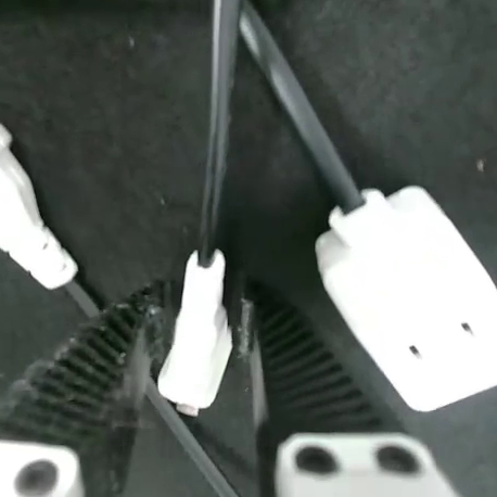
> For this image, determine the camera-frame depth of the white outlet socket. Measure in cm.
10.3 cm
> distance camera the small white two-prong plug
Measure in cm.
11.5 cm
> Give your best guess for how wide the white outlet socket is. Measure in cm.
3.0 cm
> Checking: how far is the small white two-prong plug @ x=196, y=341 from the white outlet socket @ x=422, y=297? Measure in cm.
5.0 cm
